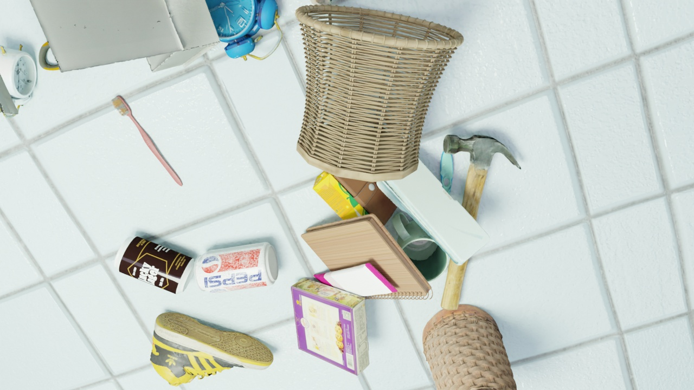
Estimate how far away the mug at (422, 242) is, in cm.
84.9
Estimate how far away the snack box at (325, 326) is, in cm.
91.5
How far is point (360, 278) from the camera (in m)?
0.860
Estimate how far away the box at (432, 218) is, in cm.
79.5
